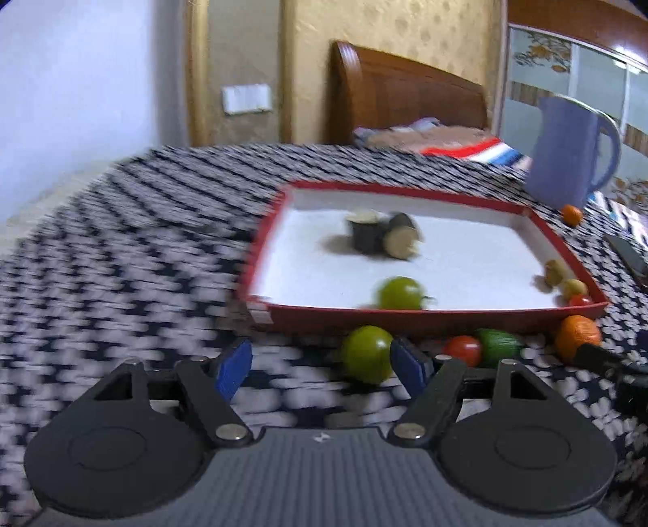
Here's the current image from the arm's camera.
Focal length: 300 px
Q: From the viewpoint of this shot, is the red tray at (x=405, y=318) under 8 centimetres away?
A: nope
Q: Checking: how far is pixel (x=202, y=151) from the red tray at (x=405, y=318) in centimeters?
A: 59.3 centimetres
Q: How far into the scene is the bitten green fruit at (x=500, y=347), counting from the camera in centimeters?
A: 17.1 centimetres
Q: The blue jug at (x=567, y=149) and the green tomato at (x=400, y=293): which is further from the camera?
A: the blue jug
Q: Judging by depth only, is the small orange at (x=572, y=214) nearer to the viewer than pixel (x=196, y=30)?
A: yep
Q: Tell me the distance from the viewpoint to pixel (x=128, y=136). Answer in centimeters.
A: 76.0 centimetres
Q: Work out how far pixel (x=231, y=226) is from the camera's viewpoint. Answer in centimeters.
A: 31.2 centimetres
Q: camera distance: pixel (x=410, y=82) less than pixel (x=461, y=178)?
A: nope
